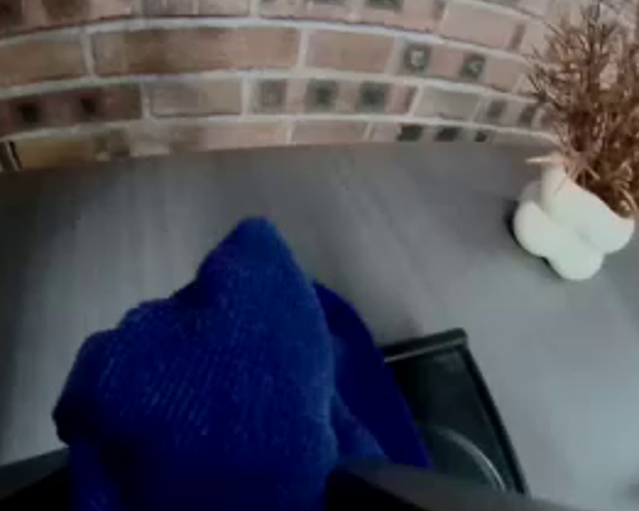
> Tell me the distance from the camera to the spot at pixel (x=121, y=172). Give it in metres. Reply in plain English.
Close to 0.287 m.
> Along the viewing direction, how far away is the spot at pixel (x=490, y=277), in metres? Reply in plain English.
The depth is 0.321 m.
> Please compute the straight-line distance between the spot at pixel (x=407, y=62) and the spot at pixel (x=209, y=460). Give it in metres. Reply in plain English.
Best guess: 0.523 m.
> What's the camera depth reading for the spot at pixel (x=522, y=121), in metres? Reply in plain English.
Its depth is about 0.631 m.
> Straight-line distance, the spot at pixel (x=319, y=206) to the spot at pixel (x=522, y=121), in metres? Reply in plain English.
I'd say 0.512 m.
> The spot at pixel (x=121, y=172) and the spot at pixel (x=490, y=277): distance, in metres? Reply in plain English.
roughly 0.331 m
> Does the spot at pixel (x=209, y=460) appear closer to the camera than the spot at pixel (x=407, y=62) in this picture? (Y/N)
Y
